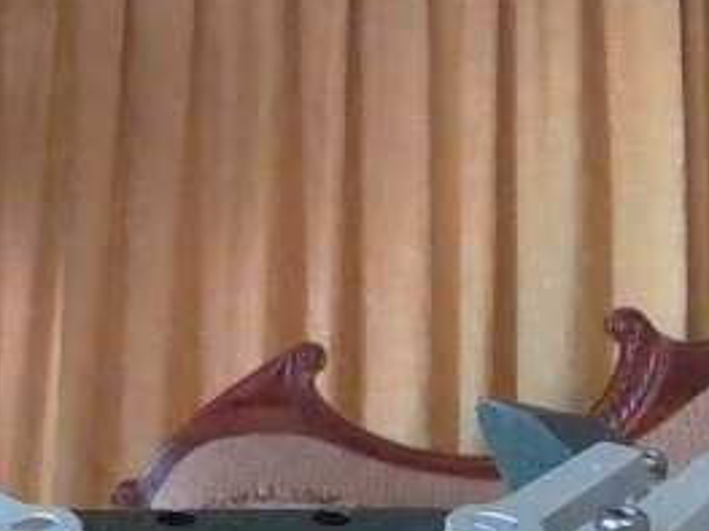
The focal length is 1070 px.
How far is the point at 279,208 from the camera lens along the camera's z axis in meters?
2.495

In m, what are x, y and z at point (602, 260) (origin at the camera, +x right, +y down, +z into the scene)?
(0.547, -0.019, 2.527)

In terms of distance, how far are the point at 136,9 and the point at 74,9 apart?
0.155 metres

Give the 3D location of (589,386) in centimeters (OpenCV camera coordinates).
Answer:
(50.5, 26.2, 249.6)

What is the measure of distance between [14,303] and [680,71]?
5.340 feet

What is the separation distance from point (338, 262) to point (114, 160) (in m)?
0.586

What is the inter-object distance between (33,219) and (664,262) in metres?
1.444

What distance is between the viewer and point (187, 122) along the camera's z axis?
2502 millimetres

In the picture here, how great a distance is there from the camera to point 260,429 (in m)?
1.922

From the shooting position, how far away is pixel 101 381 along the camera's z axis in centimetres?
249.3

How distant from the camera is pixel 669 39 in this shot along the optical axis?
8.189ft

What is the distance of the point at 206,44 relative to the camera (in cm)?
250.7

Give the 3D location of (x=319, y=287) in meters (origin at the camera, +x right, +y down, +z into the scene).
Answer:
(-0.088, 0.047, 2.496)

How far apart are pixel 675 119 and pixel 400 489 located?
3.662ft

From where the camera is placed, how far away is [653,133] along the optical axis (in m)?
2.497

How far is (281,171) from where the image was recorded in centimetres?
249.7

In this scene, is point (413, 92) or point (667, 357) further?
point (413, 92)

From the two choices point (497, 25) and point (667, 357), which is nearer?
point (667, 357)

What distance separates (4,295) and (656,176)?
1.532 metres

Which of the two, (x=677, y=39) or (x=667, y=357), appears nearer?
(x=667, y=357)

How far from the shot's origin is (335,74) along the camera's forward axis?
8.219 feet
